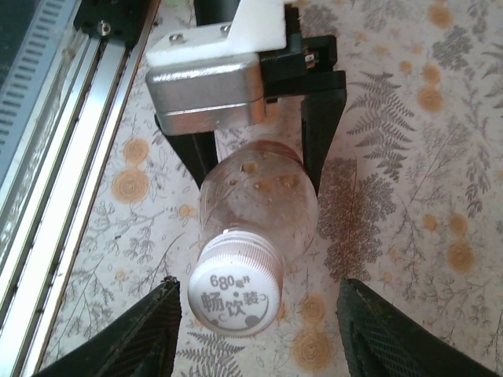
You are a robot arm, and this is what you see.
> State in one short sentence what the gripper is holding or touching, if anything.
The black gripper at the top is holding a clear plastic container, while the dark fingers at the bottom edge don't appear to be holding anything.
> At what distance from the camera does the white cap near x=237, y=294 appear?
About 9.2 centimeters from the camera.
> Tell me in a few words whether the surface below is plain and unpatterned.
No, it has a plant pattern.
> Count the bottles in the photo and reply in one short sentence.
There is one bottle.
